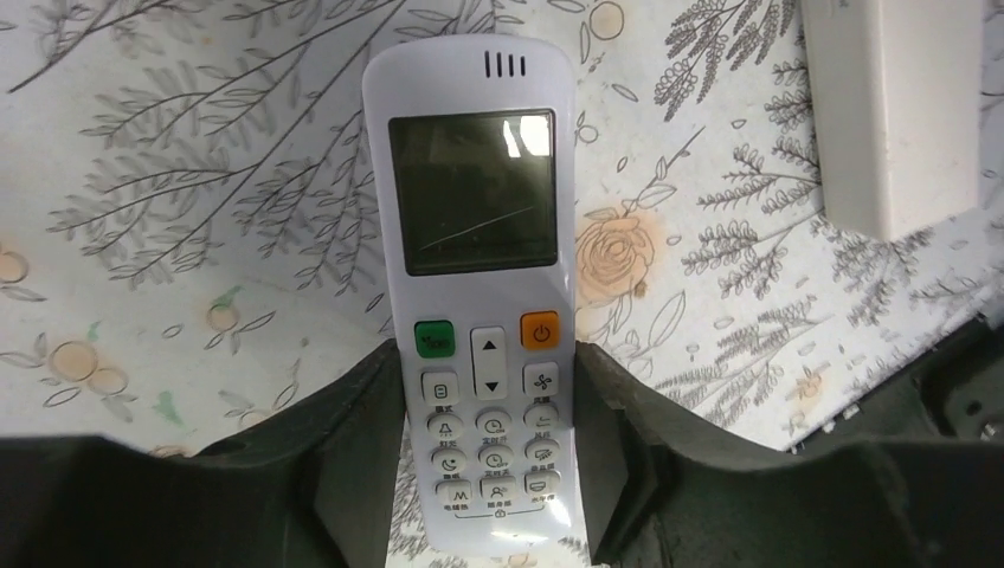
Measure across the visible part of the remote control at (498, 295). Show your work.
Actual span: about 4.4 cm
Edges: (391, 296), (574, 295)
Span in the image = sqrt((574 - 391)^2 + (296 - 295)^2) = 183 px
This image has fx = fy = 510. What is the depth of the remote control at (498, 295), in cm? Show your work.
Distance = focal length * actual span / span in the image = 510 * 4.4 / 183 = 12.3 cm
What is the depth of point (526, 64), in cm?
10.5
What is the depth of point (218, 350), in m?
0.148
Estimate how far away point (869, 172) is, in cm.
13.5
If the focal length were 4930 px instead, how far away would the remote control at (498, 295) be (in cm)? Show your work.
Distance = focal length * actual span / span in the image = 4930 * 4.4 / 183 = 118.5 cm
